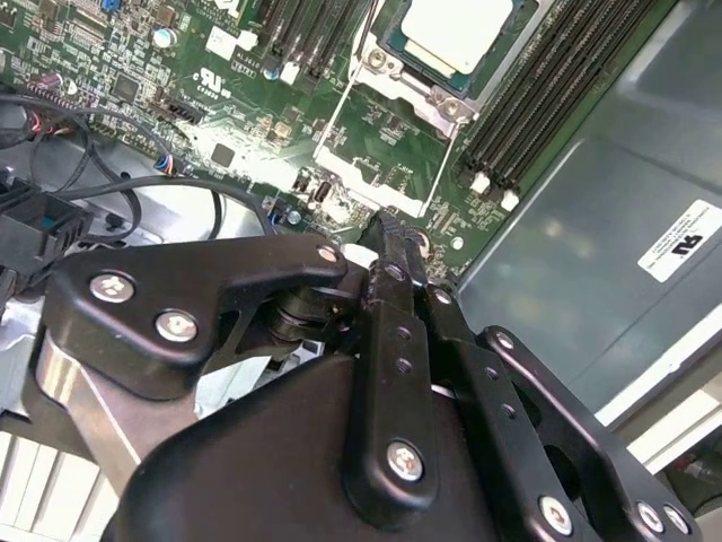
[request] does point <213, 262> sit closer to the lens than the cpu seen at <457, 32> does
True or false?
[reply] true
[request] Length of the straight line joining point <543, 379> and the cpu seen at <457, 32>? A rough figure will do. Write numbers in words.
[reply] one hundred seventy-seven millimetres
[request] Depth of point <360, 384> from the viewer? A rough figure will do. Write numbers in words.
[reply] seventy-seven millimetres
